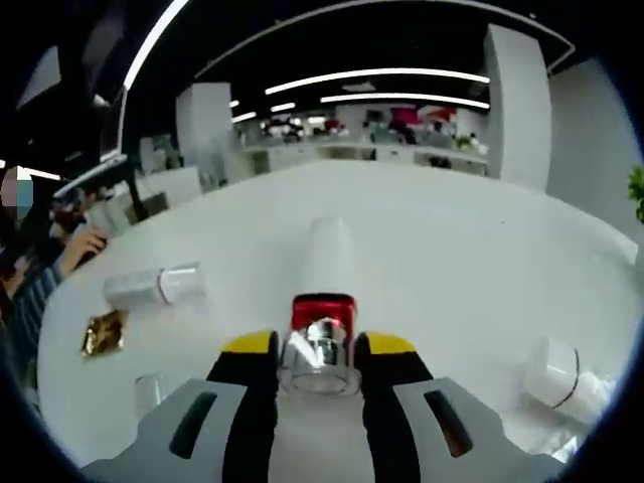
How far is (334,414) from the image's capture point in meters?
0.084

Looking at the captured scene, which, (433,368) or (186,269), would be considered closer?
(433,368)

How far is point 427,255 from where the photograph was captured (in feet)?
0.692

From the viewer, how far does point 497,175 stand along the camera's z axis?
5.607ft

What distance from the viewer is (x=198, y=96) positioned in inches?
124.42

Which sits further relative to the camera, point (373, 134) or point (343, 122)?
point (343, 122)

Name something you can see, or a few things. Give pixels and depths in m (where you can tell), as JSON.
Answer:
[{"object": "clear jar", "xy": [156, 387]}, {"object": "clear bottle", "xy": [156, 286]}, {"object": "white bottle", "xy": [564, 377]}, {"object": "table", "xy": [443, 242], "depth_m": 0.233}]

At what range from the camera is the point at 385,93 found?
13.295 ft

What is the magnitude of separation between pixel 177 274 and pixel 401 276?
0.205 m

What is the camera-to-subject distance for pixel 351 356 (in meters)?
0.080

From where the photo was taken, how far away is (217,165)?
3905 millimetres

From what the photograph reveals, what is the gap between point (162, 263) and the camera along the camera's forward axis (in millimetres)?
226

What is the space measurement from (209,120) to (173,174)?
2956 mm

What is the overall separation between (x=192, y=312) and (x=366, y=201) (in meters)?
0.323

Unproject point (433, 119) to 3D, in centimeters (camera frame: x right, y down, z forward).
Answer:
(260.6, -280.0, 384.9)

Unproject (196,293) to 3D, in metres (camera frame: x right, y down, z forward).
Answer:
(-0.117, 0.050, 0.174)

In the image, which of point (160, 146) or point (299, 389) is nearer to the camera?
point (299, 389)

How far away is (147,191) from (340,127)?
4812 millimetres
